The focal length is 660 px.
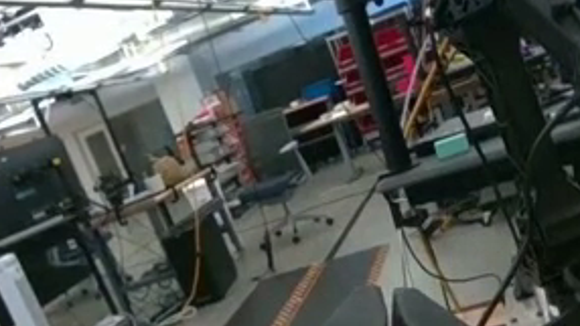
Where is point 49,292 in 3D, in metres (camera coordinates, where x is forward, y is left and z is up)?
(4.798, 1.730, -0.942)

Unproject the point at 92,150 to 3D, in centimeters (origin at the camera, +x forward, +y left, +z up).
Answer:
(538.8, 157.9, 9.2)

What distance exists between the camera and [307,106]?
5.57 metres

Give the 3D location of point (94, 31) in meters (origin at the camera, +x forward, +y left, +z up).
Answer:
(5.485, 1.576, 1.062)

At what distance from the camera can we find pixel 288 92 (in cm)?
562.3

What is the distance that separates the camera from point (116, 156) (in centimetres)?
543.1

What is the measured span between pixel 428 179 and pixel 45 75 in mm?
4811

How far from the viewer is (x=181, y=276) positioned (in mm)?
4637

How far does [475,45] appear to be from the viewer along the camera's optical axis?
65.2 cm

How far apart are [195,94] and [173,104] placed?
0.667ft

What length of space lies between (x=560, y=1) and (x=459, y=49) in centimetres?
15.1

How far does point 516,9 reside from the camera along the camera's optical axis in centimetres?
56.3

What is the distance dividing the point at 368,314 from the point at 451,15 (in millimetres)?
601

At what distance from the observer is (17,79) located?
17.596ft

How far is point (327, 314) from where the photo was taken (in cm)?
353.1

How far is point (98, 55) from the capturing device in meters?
5.52

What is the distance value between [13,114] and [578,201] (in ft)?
17.34
